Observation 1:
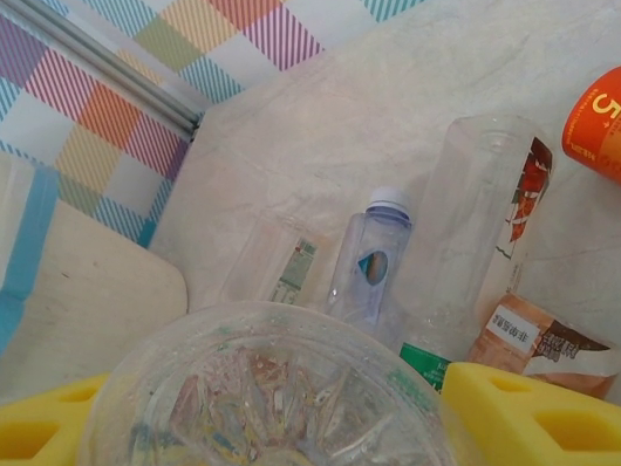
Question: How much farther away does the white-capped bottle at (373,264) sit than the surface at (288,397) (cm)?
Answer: roughly 24.2 cm

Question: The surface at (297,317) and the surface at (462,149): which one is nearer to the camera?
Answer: the surface at (297,317)

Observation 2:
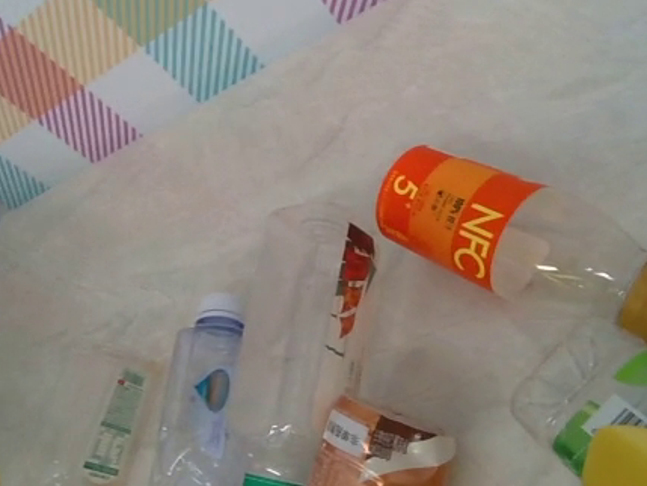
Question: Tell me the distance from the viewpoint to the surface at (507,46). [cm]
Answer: roughly 41.1 cm

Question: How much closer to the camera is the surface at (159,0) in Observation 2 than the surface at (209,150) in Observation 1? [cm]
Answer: 18.2 cm

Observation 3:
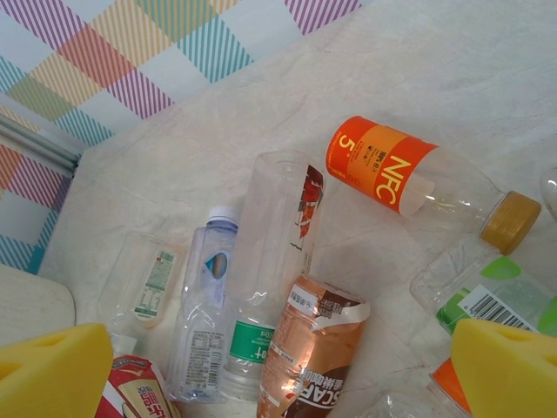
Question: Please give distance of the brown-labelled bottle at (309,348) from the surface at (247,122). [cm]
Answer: roughly 32.3 cm

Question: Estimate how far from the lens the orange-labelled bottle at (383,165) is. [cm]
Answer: roughly 25.2 cm

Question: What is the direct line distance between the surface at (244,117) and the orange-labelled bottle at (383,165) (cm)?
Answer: roughly 26.5 cm

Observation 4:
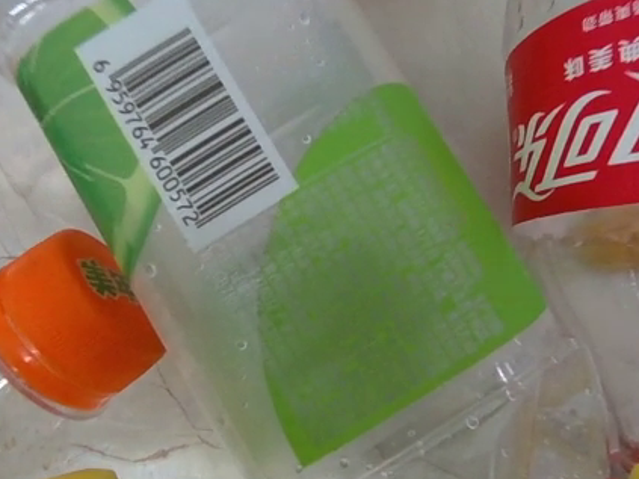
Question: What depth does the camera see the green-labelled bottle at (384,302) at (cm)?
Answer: roughly 8.0 cm

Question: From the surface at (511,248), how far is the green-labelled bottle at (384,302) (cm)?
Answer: roughly 2.3 cm

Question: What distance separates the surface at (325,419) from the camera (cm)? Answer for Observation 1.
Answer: roughly 8.7 cm

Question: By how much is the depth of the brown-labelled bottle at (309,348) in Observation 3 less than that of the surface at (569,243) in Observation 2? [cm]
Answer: 4.4 cm

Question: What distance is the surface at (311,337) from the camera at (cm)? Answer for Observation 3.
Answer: roughly 22.4 cm

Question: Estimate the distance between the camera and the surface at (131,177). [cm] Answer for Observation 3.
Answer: roughly 56.9 cm

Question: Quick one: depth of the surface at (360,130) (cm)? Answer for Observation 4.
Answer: roughly 8.4 cm

